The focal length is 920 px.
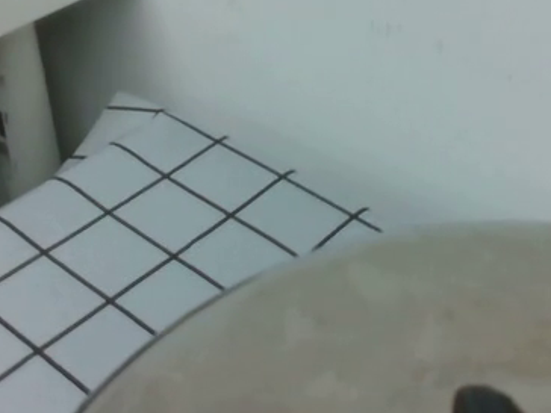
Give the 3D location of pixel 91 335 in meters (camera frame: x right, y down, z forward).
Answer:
(-0.087, 0.061, 0.438)

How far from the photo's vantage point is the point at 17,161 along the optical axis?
656 millimetres

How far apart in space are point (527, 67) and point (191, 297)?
0.646 ft

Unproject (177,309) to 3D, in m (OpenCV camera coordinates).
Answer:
(-0.048, 0.051, 0.455)

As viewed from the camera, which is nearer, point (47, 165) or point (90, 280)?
point (90, 280)

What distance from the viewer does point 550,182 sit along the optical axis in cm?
44.6

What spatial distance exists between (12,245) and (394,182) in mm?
210

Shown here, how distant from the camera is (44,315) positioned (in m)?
0.447

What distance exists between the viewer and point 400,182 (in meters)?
0.512

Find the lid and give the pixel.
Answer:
[409, 388]

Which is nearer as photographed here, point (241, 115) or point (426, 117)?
point (426, 117)

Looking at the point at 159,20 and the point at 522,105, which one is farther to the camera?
the point at 159,20

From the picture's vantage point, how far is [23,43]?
59.8cm

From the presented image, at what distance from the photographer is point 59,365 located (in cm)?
42.2

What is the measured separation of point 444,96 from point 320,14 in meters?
0.084

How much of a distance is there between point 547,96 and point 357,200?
0.454ft

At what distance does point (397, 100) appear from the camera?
19.17 inches

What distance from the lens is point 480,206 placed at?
1.579 ft
